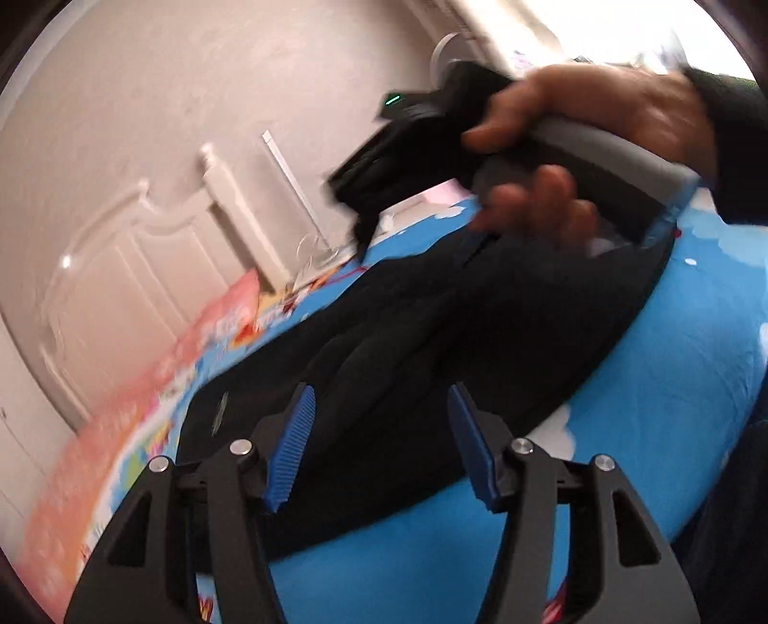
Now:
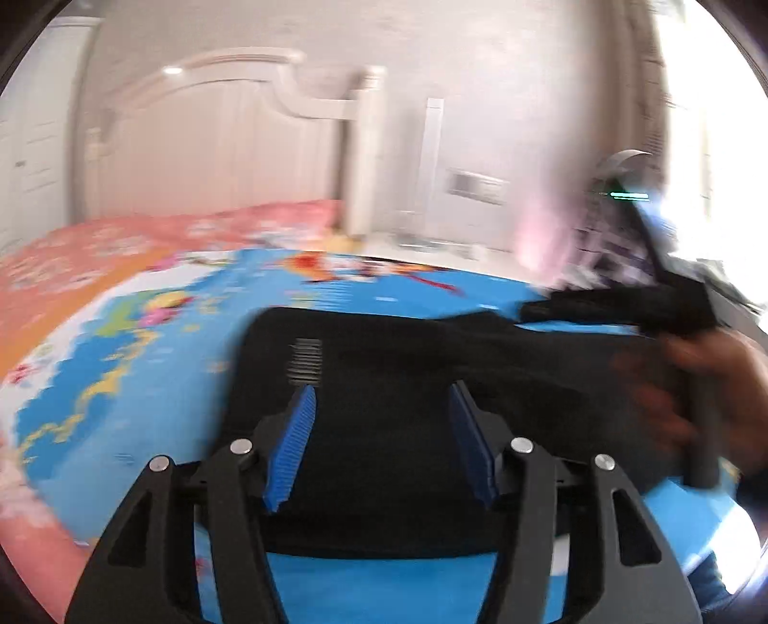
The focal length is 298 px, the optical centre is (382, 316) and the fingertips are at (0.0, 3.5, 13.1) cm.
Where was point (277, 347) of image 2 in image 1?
[214, 406]
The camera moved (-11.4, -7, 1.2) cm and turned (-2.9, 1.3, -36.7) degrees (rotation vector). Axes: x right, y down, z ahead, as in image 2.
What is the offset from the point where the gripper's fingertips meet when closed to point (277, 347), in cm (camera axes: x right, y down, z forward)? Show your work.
Match in image 1: (214, 406)
Lens distortion: too large to triangulate
Estimated depth ≈ 26.5 cm
Right of the camera ≈ -9.8 cm
Down from the camera ≈ 2.9 cm
Offset = (right, down, depth) - fingertips = (-9.8, 2.9, 26.5) - (0.0, 3.5, 13.1) = (-9.8, -0.6, 13.4) cm
Between the fingers? no
